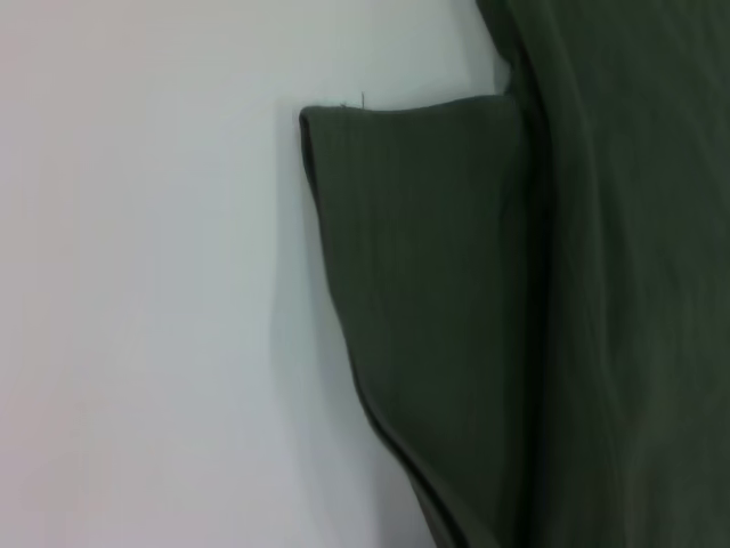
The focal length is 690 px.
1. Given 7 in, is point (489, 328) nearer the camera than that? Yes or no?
no
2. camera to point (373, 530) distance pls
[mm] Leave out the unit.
196
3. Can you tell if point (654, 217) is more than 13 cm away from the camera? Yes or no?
yes
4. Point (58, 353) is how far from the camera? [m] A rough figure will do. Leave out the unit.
0.17
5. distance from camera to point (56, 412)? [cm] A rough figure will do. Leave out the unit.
17
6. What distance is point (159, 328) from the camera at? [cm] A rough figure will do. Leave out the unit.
19
